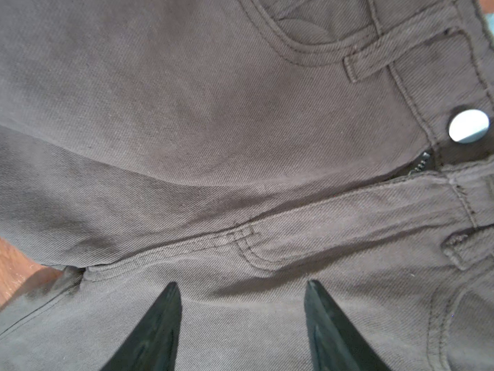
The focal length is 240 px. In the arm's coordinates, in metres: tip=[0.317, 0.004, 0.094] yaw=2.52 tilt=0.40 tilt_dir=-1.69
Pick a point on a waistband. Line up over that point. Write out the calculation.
Waistband: pixel (489, 188)
Spot straight below the gripper: (271, 227)
Offset right in the picture ~ 0.118 m
Offset up in the picture ~ 0.035 m
Picture right, in the arm's axes = (cos(yaw), sin(yaw)) = (cos(2.52), sin(2.52)) = (-0.813, 0.582)
Picture up, in the arm's axes = (-sin(yaw), cos(yaw)) = (-0.582, -0.813)
Move = offset right * picture right + offset up * picture up = 0.118 * (-0.813, 0.582) + 0.035 * (-0.582, -0.813) = (-0.116, 0.040) m
Target = tip + move = (0.317, 0.004) + (-0.116, 0.040) = (0.201, 0.044) m
Length of the move = sqrt((-0.116)**2 + 0.040**2) = 0.123 m
Lined up before moving (within 0.02 m)? 0.123 >= 0.02, so no
